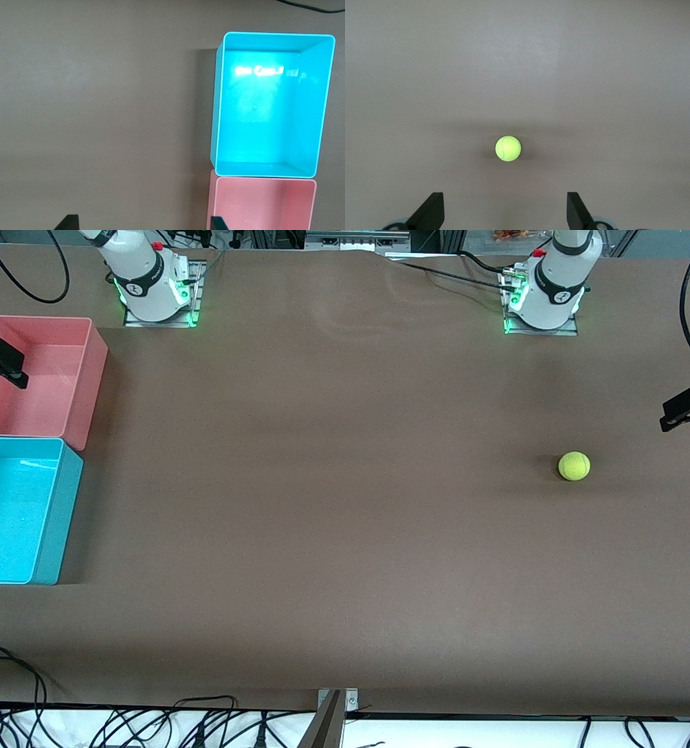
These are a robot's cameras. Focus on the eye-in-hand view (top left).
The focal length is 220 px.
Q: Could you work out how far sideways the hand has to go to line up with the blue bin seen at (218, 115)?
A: It comes to 5.7 inches right.
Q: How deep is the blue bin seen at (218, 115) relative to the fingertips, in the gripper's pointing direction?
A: Close to 14.2 inches.
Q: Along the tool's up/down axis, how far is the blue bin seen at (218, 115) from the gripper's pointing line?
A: Shift 2.9 inches up to line up.
